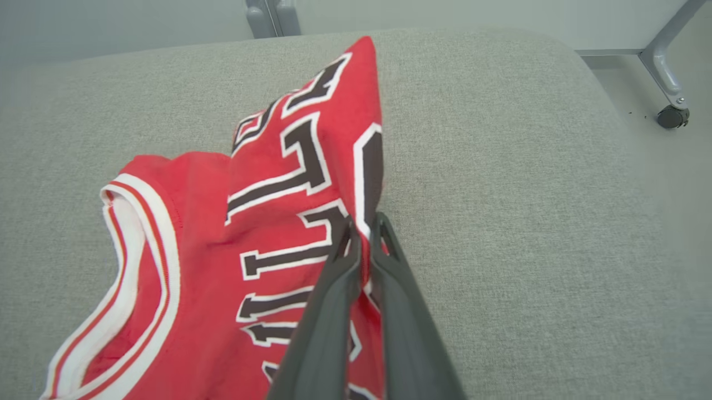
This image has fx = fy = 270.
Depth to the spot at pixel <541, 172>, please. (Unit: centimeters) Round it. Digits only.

22

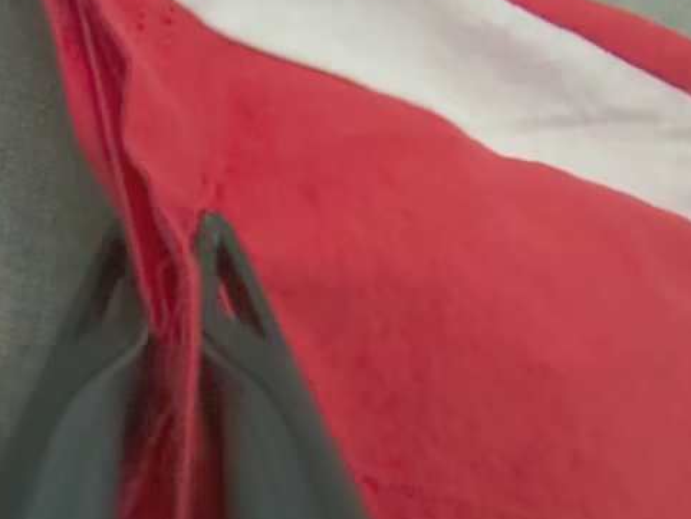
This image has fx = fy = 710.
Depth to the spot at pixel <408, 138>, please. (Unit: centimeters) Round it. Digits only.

16

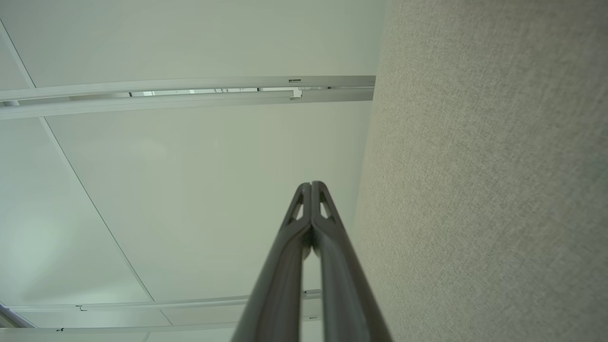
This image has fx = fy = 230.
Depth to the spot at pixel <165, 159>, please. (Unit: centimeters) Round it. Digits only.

70

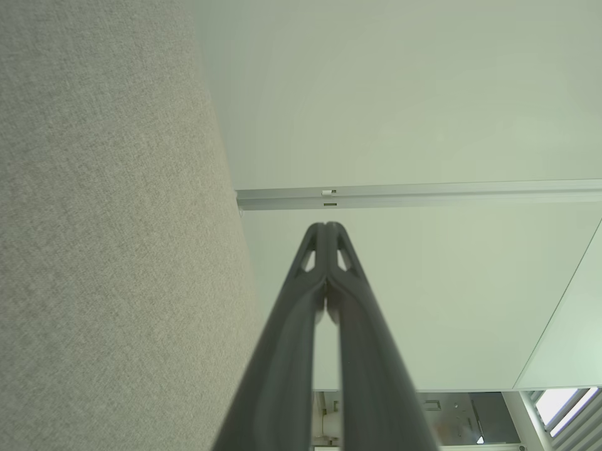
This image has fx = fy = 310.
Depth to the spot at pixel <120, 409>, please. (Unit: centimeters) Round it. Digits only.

19

